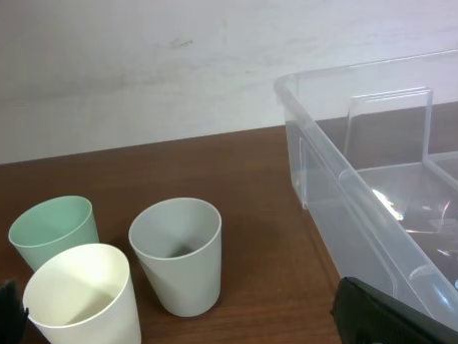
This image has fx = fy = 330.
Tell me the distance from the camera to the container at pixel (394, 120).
39.5 centimetres
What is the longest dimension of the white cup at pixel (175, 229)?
10.1 centimetres
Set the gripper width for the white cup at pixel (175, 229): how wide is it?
6.5 centimetres
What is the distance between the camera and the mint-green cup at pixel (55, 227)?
34.5 centimetres
